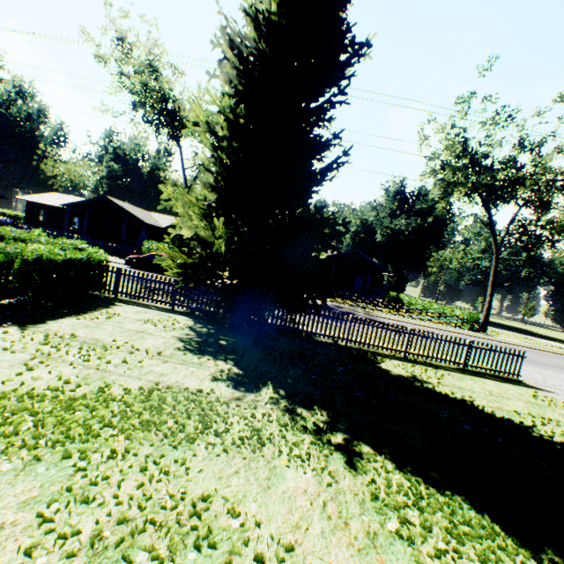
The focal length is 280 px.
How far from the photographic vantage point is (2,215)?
47906 millimetres

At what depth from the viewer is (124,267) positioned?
75.1ft

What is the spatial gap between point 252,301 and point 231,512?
6.03m

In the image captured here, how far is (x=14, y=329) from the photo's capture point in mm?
6812

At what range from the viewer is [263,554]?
278 centimetres

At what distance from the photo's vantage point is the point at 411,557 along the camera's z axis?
306 centimetres

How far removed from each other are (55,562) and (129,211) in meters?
38.4

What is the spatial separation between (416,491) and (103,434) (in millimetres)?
4464

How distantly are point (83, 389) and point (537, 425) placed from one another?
34.8 ft

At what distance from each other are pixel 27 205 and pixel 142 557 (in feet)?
178

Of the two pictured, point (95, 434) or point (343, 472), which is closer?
point (95, 434)

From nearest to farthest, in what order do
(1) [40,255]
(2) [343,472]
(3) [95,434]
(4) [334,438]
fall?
(3) [95,434], (2) [343,472], (4) [334,438], (1) [40,255]

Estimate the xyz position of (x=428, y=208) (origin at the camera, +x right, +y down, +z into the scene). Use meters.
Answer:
(25.53, -12.80, 49.06)

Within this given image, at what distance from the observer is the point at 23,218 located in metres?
51.7

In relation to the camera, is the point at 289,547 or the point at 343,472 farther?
the point at 343,472

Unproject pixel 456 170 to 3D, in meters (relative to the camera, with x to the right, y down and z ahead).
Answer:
(17.88, -11.40, 28.83)

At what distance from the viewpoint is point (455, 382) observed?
389 inches

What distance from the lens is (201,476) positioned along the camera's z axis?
3.57 m

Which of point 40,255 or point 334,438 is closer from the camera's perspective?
point 334,438

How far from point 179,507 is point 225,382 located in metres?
3.18

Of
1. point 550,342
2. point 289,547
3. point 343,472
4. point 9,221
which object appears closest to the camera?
point 289,547

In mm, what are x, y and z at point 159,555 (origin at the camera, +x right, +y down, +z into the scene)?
(-1109, 2467, 2543)

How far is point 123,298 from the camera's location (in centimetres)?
1216
